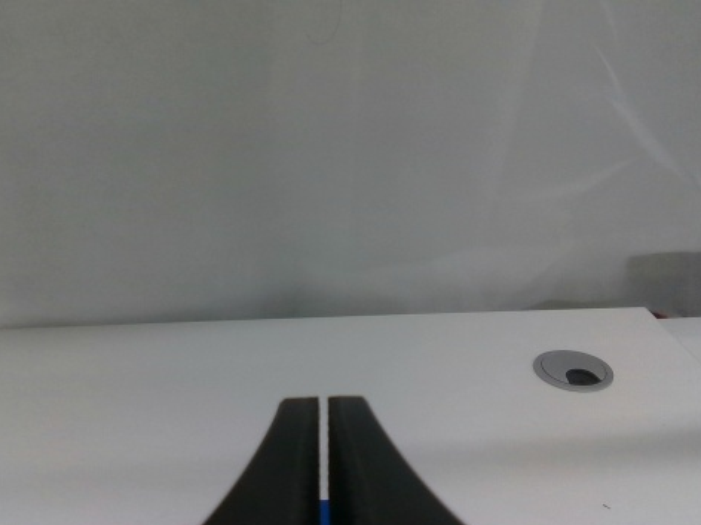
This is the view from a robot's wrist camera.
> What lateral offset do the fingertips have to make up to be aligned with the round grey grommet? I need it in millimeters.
Right 202 mm.
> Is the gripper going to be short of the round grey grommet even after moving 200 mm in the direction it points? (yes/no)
Yes.
